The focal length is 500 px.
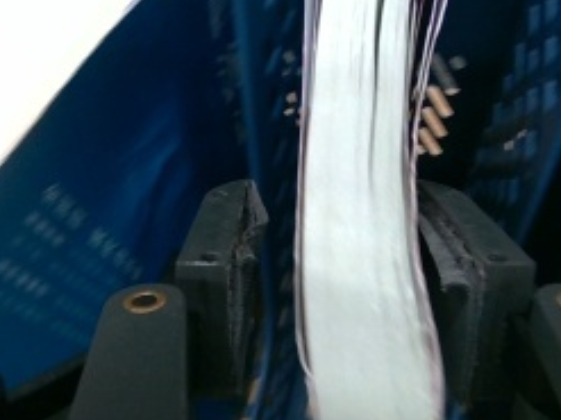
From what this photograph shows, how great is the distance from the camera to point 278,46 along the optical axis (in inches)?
6.03

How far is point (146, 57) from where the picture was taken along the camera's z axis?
129 mm

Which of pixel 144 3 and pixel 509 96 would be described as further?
pixel 509 96

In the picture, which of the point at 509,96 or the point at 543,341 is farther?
the point at 509,96

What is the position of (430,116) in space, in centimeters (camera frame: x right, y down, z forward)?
(8.4, -5.2, 27.3)

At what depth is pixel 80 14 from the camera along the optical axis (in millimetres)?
115

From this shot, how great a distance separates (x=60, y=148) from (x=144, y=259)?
5.9 centimetres

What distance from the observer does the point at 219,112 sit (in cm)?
18.4

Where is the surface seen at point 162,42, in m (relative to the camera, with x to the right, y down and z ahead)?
(-0.032, -0.046, 0.132)

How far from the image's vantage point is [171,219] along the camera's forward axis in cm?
17.4

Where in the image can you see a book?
(371,255)

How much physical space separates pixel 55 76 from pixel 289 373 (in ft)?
0.735

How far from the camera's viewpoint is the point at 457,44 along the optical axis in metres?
0.223

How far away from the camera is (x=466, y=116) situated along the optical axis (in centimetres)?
26.1

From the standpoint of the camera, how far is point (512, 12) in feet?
0.649

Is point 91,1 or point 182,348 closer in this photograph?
point 182,348

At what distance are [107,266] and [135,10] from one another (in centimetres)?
7.2

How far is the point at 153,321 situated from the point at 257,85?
9.0 centimetres
